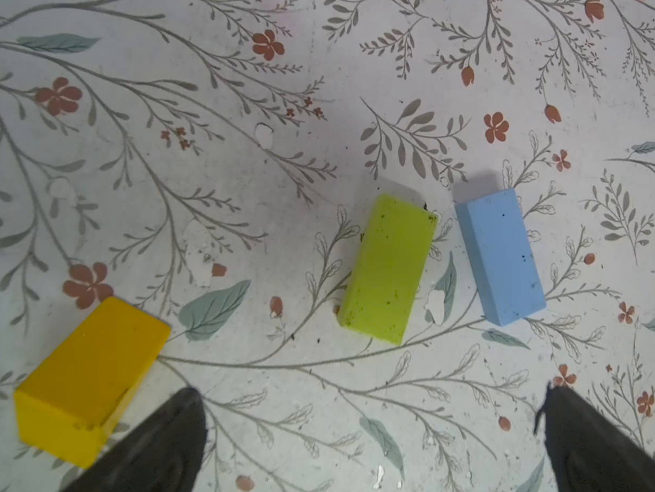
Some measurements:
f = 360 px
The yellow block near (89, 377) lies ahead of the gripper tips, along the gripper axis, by 3.0 centimetres.
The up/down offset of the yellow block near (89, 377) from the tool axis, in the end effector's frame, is 2.5 centimetres down.
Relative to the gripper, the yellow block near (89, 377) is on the left.
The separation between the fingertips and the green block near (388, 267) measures 7.7 centimetres.
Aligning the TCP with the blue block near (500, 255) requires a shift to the right.
